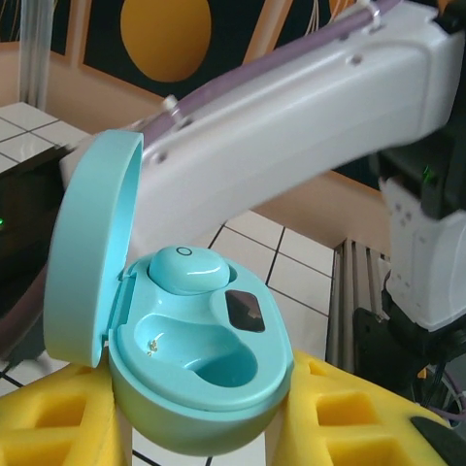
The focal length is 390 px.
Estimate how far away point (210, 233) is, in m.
0.626
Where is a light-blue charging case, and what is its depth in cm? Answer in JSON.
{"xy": [202, 383], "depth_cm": 6.8}
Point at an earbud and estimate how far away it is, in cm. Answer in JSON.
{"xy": [184, 271], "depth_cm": 9.1}
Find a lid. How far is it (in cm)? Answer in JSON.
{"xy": [91, 233], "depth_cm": 6.5}
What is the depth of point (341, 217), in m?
0.744
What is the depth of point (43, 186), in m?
0.181
